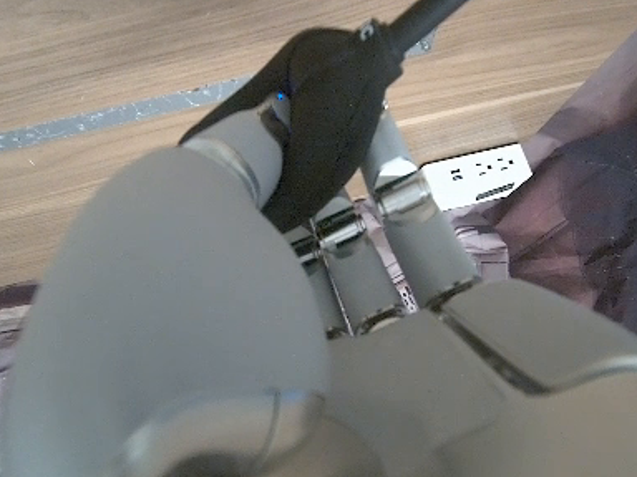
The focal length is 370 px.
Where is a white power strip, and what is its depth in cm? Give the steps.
Location: (476, 178)
Endpoints: (472, 154), (484, 201)
Apparent size = √((484 - 472)² + (201 - 154)²) = 49 px
Physical size ≈ 6.4 cm
Distance = focal length × physical size / apparent size = 370 × 6.4 / 49 = 48.3 cm
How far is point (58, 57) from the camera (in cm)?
22.8
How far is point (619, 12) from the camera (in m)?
0.311
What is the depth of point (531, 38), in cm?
31.4
